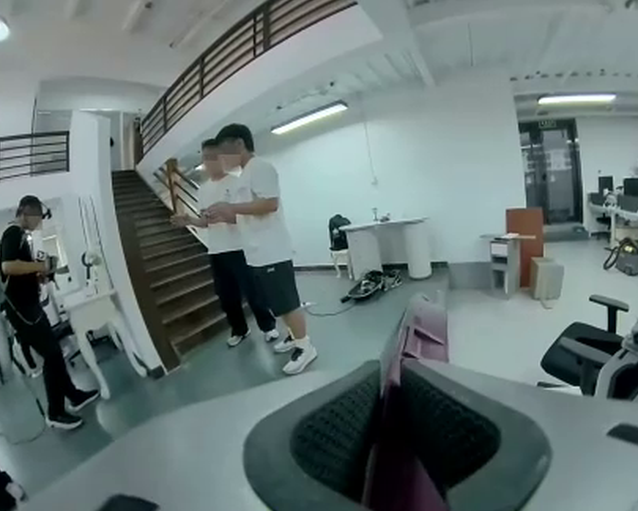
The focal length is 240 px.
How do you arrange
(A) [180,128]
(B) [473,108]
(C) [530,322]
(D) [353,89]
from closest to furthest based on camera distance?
1. (C) [530,322]
2. (B) [473,108]
3. (D) [353,89]
4. (A) [180,128]

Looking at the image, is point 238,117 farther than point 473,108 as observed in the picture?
Yes

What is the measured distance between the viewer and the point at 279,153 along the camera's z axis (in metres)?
3.924

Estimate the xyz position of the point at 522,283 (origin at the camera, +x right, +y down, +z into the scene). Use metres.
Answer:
(2.392, 0.363, 2.150)

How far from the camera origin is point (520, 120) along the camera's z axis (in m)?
3.090

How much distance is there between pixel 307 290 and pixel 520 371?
99.68 inches

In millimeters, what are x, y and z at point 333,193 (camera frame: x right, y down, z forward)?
(193, -940, 3534)

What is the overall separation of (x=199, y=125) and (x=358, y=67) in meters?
2.262

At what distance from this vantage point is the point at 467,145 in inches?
91.40

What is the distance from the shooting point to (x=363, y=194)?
326.5 centimetres

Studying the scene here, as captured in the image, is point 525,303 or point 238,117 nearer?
point 525,303

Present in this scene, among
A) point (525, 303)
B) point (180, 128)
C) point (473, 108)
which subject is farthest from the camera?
point (180, 128)

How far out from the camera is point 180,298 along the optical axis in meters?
2.562

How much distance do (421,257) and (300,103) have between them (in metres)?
2.693

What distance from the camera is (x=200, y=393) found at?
1.563 meters

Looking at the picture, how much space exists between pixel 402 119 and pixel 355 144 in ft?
2.467

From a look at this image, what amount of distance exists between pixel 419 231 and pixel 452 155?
107.3cm

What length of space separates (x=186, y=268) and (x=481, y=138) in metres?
3.983

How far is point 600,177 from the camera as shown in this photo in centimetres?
223.9

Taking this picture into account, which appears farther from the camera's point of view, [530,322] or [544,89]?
[544,89]

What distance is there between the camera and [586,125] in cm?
236.4

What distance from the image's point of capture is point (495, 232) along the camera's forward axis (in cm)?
237.8

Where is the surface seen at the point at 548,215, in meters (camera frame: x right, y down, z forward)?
(4.844, -0.870, 3.496)
